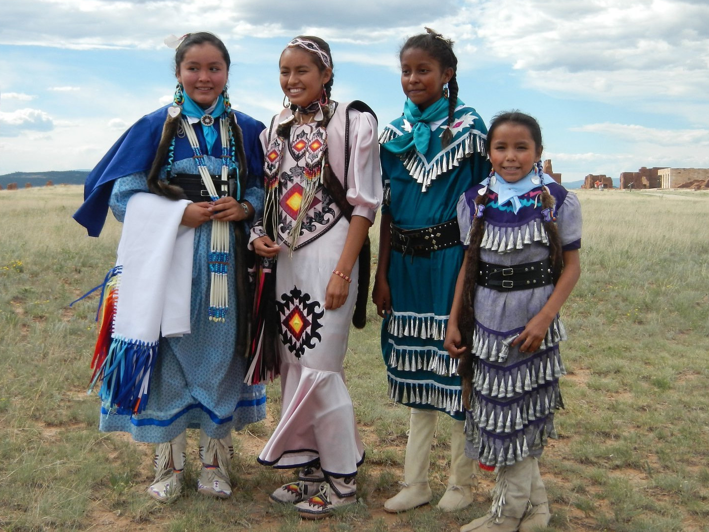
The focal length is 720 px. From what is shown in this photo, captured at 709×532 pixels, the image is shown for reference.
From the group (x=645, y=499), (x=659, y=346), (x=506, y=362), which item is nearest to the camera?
(x=506, y=362)

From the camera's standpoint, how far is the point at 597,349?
23.3ft

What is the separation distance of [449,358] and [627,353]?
4238 millimetres

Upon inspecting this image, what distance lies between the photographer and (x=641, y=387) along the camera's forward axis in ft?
19.4

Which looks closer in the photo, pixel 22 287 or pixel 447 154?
pixel 447 154

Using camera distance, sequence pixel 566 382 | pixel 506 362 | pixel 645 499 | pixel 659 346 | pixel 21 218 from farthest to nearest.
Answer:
pixel 21 218, pixel 659 346, pixel 566 382, pixel 645 499, pixel 506 362

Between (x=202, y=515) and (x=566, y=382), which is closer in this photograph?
(x=202, y=515)

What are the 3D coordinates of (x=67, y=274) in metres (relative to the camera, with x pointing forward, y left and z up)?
(8.93, 3.59, -0.10)

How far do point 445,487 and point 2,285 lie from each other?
6.10 meters

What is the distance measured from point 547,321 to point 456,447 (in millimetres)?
902

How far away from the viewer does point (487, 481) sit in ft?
13.5

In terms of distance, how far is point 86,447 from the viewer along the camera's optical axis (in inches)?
167

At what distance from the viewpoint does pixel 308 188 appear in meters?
3.41

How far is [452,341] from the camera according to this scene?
3.25 meters

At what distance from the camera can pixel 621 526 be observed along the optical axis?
353 centimetres

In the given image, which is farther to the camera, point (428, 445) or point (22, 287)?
point (22, 287)

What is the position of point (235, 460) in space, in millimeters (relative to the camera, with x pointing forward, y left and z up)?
(4243, 701, -1147)

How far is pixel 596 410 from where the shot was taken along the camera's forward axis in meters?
5.43

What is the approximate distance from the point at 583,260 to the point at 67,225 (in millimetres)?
9287

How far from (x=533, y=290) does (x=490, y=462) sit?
2.59 feet

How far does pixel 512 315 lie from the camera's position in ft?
10.2

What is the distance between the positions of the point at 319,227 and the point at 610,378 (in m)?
3.84

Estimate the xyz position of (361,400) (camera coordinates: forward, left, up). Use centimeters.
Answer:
(543, -5, -101)
